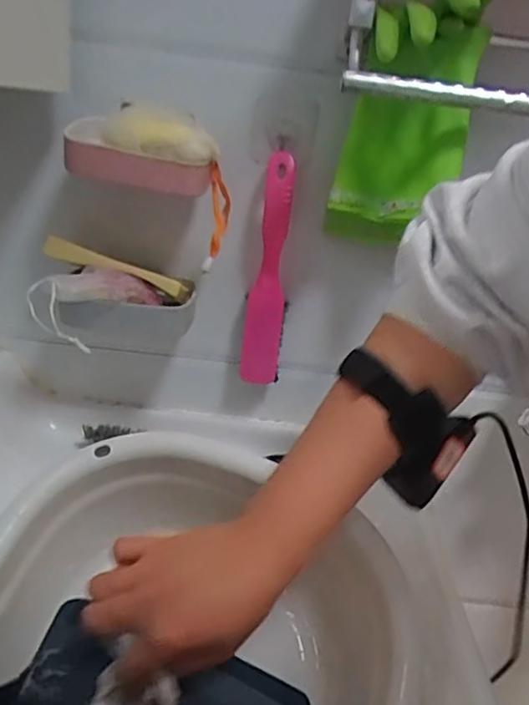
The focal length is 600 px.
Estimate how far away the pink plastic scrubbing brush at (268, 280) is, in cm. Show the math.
Edges: (283, 150), (257, 383)
True size parallel to the image plane ~ 24.1 cm
Size in the image = sqrt((283 - 257)**2 + (383 - 150)**2) = 234 px
Depth = focal length * true size / size in the image = 600 * 24.1 / 234 = 61.8 cm
